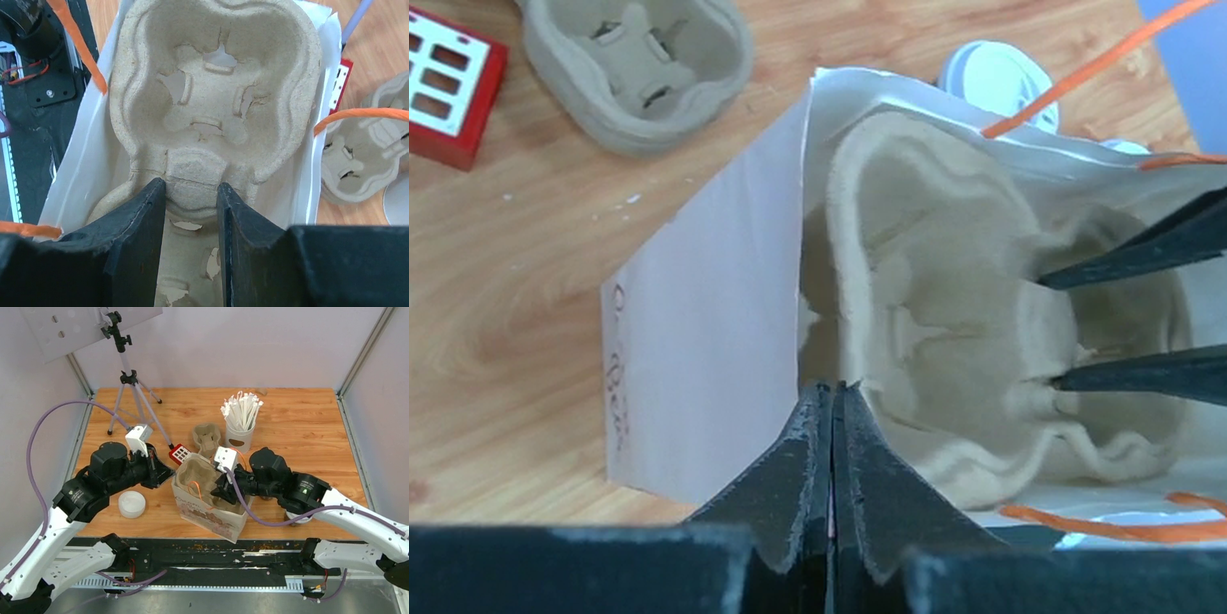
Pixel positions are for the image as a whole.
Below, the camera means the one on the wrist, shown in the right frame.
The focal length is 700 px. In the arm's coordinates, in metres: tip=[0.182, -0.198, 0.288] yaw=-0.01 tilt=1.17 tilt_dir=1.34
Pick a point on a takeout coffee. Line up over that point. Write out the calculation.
Takeout coffee: at (997, 71)
Where the gripper would land: (683, 425)
Gap right in the picture: about 0.211 m
Gap up in the picture: about 0.239 m
Picture right, in the arm's axes = (cos(yaw), sin(yaw)) = (cos(-0.01), sin(-0.01)) = (1.000, -0.010)
Picture up, in the arm's axes = (-sin(yaw), cos(yaw)) = (0.010, 1.000)
Move = gap right * picture right + gap up * picture up = 0.211 * (1.000, -0.010) + 0.239 * (0.010, 1.000) = (0.213, 0.237) m
Target = tip + move = (0.182, -0.198) + (0.213, 0.237) = (0.395, 0.039) m
Length of the move = sqrt(0.213^2 + 0.237^2) = 0.319 m
Lined up before the move (within 0.02 m)? 0.319 >= 0.02, so no
